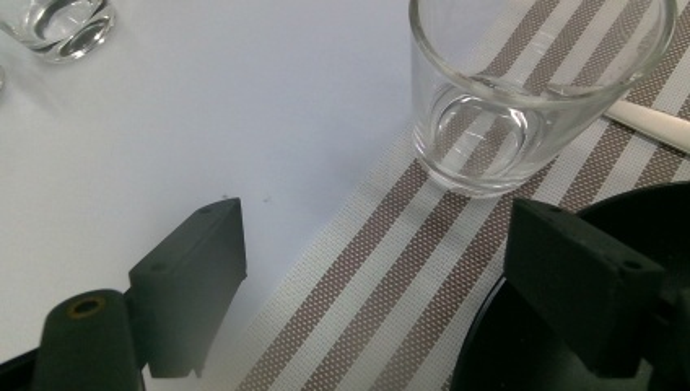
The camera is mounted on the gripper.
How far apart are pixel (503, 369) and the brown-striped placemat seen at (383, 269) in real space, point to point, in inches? 2.4
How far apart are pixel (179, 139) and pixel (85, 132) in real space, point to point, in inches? 2.6
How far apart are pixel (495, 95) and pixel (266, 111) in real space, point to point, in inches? 5.7
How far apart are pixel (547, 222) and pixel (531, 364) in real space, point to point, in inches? 3.4
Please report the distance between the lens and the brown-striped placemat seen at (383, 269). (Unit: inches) 6.6
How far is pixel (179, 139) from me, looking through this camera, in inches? 8.3
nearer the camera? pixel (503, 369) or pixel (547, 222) pixel (547, 222)
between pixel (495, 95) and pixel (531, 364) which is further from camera pixel (531, 364)
